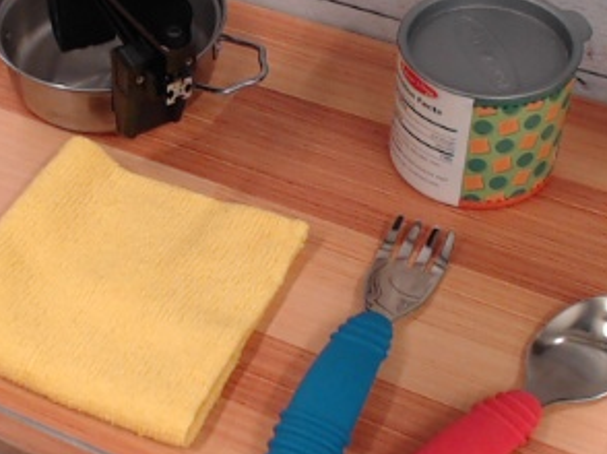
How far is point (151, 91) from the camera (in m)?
0.459
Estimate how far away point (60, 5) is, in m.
0.499
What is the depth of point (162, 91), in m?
0.451
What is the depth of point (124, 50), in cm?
44.9
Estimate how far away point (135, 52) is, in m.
0.448
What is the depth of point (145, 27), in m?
0.436
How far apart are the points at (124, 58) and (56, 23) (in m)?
0.071
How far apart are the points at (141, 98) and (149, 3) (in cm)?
3.6
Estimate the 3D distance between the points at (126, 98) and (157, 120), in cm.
3.2
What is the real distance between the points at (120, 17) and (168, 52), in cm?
3.6
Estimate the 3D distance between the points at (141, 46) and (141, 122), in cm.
4.3
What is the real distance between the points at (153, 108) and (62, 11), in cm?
5.9
